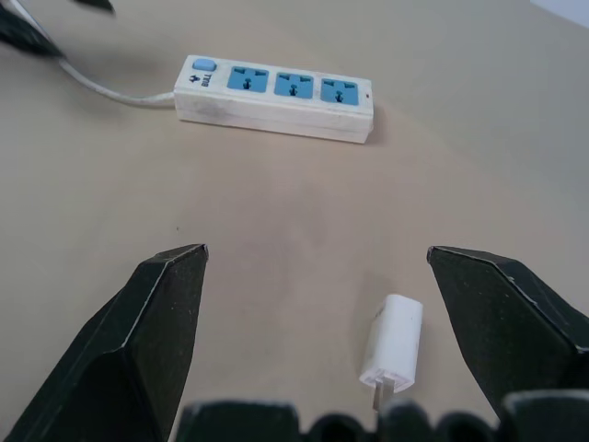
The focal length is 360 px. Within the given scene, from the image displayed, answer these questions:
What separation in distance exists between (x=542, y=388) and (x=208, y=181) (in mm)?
256

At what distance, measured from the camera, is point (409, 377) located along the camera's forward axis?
0.635 ft

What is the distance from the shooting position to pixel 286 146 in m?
0.317

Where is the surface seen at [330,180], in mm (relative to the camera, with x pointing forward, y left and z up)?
(302, -34, 33)

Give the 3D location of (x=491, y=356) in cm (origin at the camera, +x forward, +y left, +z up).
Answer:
(7.5, -4.2, -2.8)

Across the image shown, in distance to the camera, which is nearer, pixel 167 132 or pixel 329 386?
pixel 329 386

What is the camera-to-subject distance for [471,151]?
33.5 cm

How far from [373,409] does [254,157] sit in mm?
204

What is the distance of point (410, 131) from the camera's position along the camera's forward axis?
1.122ft

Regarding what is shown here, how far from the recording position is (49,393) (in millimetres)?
53

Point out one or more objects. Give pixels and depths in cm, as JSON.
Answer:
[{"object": "charger", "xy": [394, 344], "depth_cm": 20.0}]

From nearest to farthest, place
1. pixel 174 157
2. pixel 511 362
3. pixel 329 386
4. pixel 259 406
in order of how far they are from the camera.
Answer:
1. pixel 259 406
2. pixel 511 362
3. pixel 329 386
4. pixel 174 157

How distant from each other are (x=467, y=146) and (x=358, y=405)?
0.253 m

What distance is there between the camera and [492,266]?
0.244 ft

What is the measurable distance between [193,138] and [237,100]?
0.167 ft

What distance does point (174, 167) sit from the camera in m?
0.290

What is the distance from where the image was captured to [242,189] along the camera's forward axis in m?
0.287

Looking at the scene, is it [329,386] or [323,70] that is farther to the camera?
[323,70]
